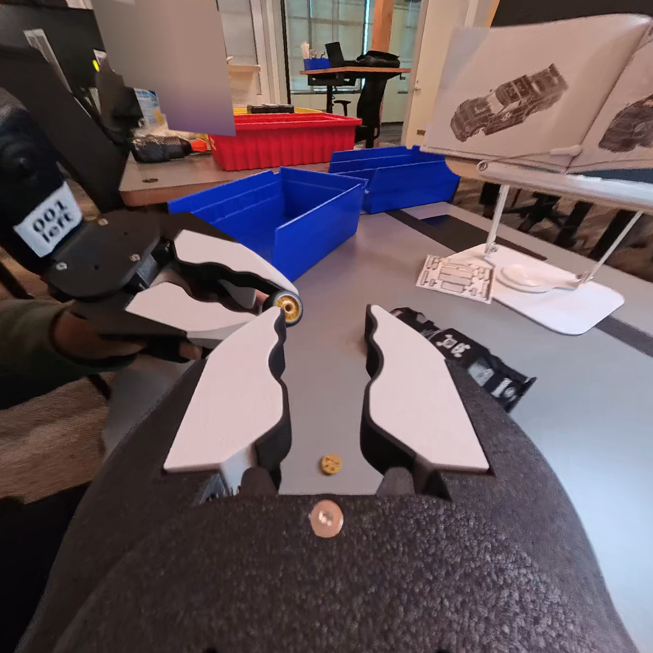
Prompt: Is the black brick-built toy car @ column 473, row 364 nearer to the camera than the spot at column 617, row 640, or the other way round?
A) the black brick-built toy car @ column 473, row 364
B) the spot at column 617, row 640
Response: B

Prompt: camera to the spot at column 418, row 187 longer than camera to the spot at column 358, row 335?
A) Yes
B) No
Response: A

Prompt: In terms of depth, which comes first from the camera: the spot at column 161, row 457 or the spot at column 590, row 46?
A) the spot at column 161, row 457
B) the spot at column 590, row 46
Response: A

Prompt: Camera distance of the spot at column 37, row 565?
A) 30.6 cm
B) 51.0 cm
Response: A

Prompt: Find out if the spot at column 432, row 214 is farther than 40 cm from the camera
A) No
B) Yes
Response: B

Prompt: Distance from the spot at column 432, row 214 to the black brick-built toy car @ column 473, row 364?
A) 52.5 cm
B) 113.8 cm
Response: A

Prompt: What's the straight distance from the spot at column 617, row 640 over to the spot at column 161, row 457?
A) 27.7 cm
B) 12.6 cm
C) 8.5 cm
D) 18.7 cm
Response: C

